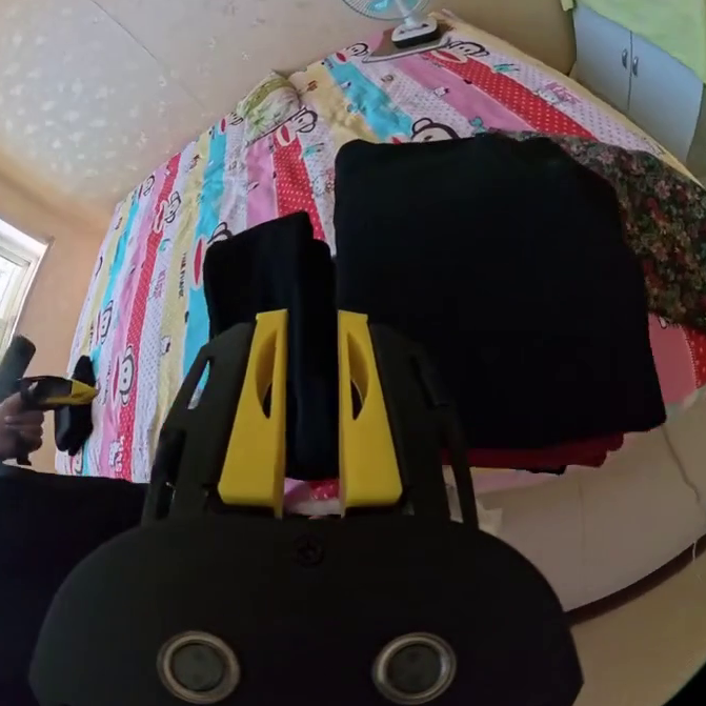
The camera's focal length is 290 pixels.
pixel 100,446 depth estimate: 66 cm.
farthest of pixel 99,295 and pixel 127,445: Pixel 99,295.
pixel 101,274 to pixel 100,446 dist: 85 cm.
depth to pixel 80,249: 126 cm.
